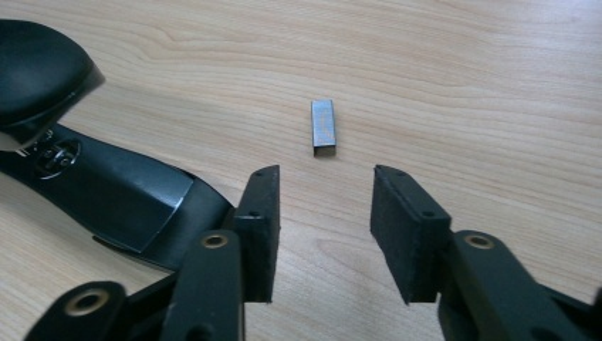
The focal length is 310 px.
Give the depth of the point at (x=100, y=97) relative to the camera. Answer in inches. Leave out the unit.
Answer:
8.7
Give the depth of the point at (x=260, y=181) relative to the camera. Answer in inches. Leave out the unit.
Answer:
3.7
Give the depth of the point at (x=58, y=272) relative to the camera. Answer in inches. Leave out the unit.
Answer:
5.9
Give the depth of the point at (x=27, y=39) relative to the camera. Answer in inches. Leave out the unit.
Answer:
3.0
